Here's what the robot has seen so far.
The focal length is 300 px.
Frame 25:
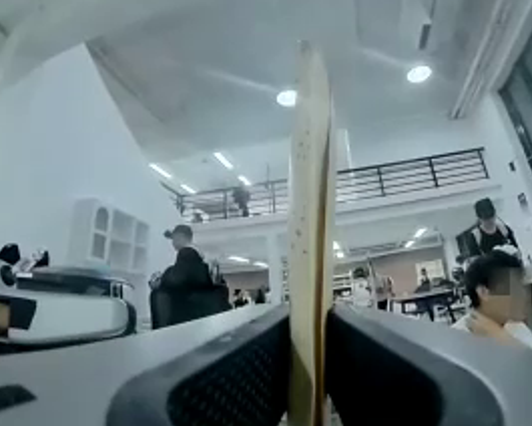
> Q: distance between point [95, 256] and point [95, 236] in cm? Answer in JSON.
{"result_cm": 21}
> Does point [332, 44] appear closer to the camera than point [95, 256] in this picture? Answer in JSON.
{"result": false}
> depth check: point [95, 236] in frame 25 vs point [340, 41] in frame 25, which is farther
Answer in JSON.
{"result": "point [340, 41] in frame 25"}
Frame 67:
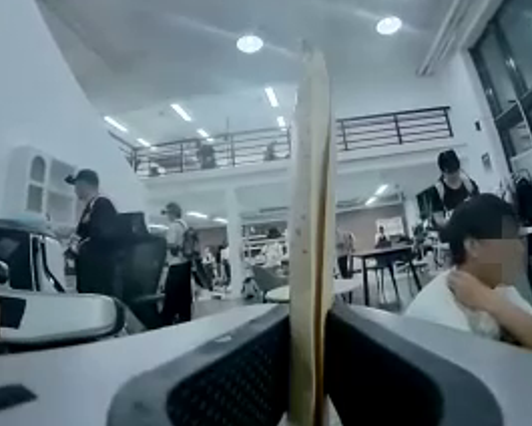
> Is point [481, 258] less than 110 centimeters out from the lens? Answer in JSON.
{"result": true}
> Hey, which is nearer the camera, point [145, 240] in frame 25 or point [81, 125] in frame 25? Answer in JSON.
{"result": "point [81, 125] in frame 25"}
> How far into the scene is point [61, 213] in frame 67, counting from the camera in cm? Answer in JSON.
{"result_cm": 312}
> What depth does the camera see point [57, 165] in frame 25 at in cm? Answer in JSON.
{"result_cm": 295}
